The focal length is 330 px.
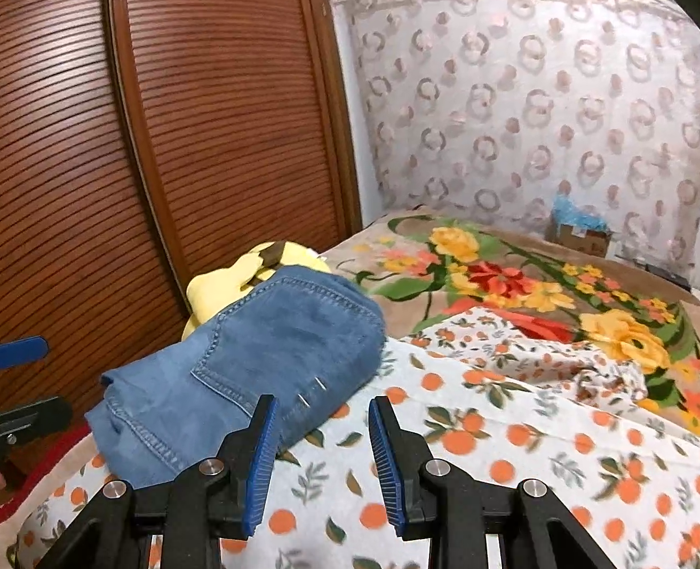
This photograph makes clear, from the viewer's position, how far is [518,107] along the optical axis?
1.40 m

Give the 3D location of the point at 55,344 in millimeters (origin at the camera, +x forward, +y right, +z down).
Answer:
(473, -599, 101)

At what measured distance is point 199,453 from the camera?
0.21 meters

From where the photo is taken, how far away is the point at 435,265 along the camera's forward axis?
1059 millimetres

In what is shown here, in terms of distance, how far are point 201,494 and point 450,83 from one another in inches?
77.81

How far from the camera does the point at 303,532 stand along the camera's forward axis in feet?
0.65

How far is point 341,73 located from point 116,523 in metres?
1.26

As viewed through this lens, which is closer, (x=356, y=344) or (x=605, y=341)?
(x=356, y=344)

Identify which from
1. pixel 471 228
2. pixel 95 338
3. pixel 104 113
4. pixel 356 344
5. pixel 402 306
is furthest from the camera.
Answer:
pixel 471 228

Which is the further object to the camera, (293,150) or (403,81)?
(403,81)

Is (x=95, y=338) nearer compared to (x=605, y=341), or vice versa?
(x=95, y=338)

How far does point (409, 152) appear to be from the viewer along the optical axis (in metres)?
1.92

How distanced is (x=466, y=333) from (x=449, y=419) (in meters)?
0.51

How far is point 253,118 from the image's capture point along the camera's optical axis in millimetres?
774

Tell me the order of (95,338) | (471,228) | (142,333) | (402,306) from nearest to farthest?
1. (95,338)
2. (142,333)
3. (402,306)
4. (471,228)

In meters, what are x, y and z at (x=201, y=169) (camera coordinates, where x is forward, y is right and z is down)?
(0.689, -0.337, -0.277)

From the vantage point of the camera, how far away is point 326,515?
0.21 m

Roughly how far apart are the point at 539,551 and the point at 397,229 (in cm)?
131.9

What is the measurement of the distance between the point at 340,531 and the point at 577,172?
6.121 ft

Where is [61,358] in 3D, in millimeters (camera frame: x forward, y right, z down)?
(487, -599, 136)

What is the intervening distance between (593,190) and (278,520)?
191.2 centimetres

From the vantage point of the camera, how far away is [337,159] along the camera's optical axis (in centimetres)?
110.6

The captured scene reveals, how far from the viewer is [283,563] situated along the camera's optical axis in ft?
0.57
